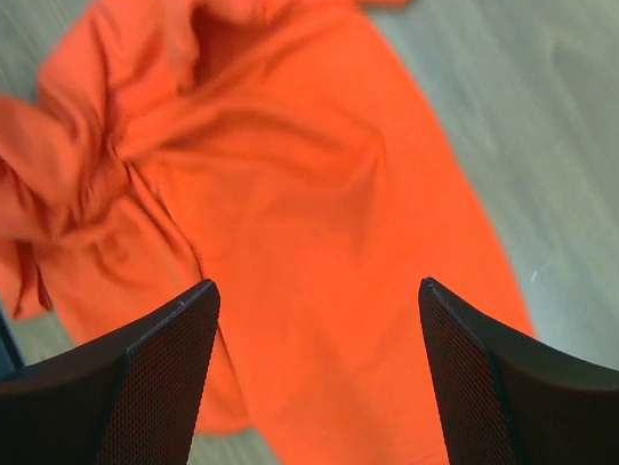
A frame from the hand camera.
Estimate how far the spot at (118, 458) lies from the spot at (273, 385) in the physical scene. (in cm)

25.0 centimetres.

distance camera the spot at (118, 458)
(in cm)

8.5 centimetres.

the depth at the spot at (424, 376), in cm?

30.3 centimetres.

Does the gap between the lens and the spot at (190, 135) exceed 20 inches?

No.

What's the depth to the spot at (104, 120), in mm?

339 millimetres.

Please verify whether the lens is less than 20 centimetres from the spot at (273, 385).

No.

